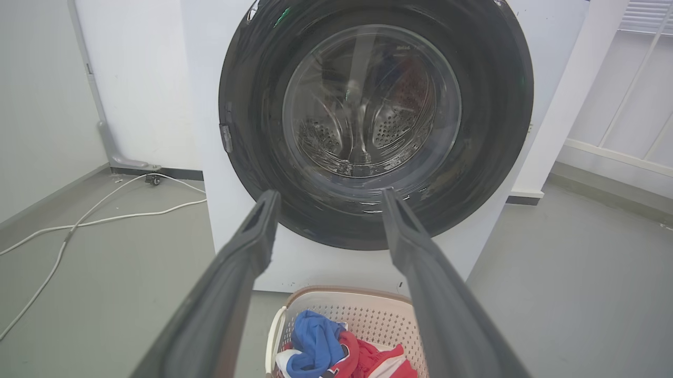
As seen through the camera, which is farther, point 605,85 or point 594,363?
point 605,85

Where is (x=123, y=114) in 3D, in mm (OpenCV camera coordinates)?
(-857, -276, 1028)

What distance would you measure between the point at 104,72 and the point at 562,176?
2251 mm

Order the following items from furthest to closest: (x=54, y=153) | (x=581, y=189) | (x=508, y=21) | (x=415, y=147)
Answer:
(x=581, y=189) → (x=54, y=153) → (x=415, y=147) → (x=508, y=21)

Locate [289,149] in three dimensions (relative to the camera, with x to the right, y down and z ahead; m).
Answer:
(-0.083, -0.059, 0.483)

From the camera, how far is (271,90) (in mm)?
412

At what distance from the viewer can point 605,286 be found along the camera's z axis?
0.788 metres

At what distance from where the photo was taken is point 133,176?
1.143 meters

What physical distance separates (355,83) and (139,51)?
936 mm

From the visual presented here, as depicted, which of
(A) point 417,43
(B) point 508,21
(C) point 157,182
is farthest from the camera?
(C) point 157,182

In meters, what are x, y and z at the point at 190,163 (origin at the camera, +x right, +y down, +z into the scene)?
(-0.634, -0.082, 1.132)

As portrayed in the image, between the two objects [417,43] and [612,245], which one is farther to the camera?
[612,245]

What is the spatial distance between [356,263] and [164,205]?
816 mm

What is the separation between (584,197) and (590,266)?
0.672 meters

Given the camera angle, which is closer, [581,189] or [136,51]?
[136,51]

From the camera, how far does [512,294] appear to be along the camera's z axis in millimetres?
749

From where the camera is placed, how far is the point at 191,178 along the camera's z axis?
1166 mm

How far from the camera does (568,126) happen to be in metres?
1.040

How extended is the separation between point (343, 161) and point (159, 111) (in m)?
0.903

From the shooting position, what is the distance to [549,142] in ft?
3.524

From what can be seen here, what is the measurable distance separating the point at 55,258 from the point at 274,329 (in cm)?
77.4

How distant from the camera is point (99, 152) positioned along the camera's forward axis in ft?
3.424

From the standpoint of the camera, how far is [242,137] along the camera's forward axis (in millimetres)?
428
